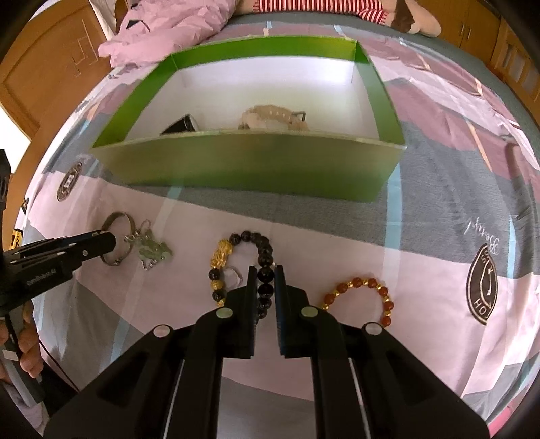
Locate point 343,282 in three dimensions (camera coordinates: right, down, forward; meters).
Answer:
(0.058, 0.047, 0.144)

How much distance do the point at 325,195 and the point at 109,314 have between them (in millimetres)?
241

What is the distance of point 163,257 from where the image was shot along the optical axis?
168 mm

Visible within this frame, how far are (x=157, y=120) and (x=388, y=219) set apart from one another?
307 mm

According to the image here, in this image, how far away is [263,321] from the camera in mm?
141

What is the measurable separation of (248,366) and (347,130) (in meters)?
0.24

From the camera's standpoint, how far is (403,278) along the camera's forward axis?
0.450ft

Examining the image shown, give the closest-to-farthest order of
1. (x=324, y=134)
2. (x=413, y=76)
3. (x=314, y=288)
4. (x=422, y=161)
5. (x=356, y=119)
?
(x=324, y=134) < (x=314, y=288) < (x=422, y=161) < (x=356, y=119) < (x=413, y=76)

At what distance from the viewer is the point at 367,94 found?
0.17 metres

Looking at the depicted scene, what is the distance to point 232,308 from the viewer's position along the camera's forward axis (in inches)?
3.28

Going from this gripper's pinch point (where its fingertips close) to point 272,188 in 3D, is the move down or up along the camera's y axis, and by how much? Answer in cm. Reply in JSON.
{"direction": "up", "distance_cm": 6.3}

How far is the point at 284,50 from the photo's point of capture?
209 millimetres

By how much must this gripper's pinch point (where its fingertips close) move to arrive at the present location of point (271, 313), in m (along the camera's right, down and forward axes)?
(0.002, 0.032, 0.013)

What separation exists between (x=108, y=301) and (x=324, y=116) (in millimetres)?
311

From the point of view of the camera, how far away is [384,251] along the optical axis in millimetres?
148

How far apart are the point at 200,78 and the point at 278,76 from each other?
0.12 metres

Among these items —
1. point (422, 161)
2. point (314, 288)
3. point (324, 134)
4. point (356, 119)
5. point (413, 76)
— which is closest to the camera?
point (324, 134)

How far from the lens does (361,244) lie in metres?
0.15

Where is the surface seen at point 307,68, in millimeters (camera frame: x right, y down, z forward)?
(56, -211, 231)

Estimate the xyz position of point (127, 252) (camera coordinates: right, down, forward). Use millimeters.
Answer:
(-143, 33, 177)

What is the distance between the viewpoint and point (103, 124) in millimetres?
297

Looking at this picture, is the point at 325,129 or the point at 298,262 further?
the point at 325,129

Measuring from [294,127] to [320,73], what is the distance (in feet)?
0.45

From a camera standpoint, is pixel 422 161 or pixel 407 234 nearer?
pixel 407 234

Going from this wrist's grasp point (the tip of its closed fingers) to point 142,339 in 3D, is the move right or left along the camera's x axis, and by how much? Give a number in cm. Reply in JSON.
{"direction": "left", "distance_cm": 4.7}

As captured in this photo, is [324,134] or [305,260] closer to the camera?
[324,134]

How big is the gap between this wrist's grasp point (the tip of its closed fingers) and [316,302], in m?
0.04
